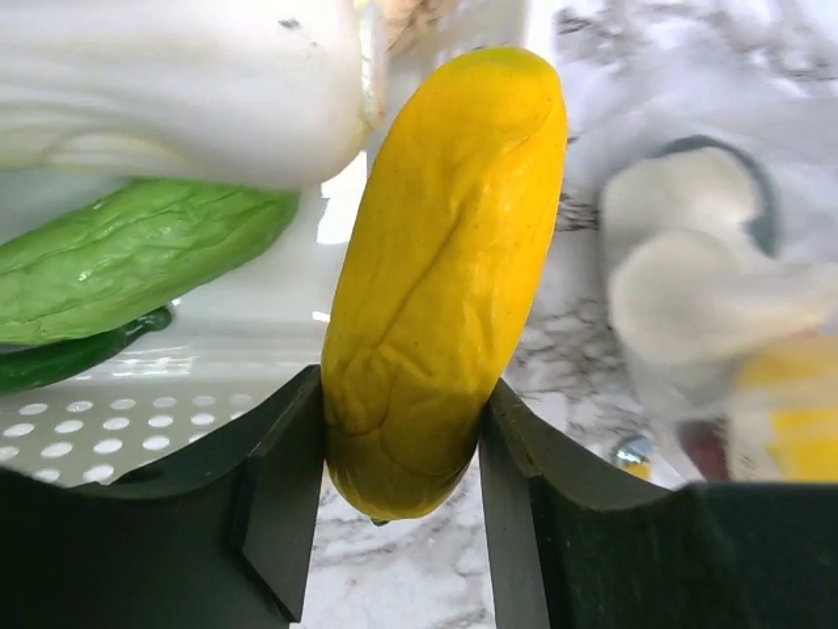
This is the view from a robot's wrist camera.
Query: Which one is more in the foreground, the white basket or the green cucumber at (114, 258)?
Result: the green cucumber
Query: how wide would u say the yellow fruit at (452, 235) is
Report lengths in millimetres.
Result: 43 mm
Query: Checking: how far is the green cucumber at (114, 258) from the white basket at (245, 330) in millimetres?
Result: 71 mm
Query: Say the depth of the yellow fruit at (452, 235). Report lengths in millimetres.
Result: 106 mm
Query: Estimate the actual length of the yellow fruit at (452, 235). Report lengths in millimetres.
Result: 113 mm
